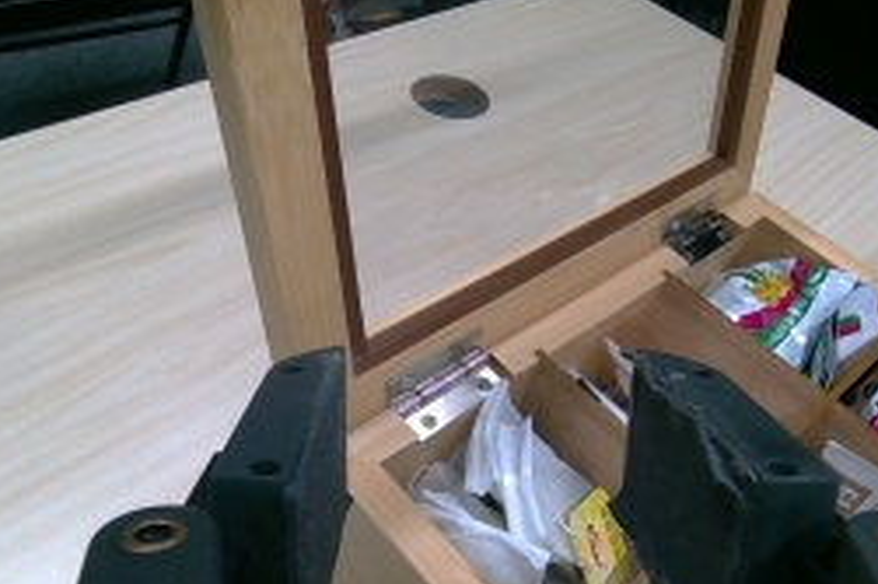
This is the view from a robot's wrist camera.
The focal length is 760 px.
Taking the yellow tag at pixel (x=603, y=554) as reference, the hinge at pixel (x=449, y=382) appears on the left side in the photo.
The yellow tag is the target; the vertical direction the hinge needs to travel in the image is down.
Vertical direction of the lid from the yellow tag in the frame: up
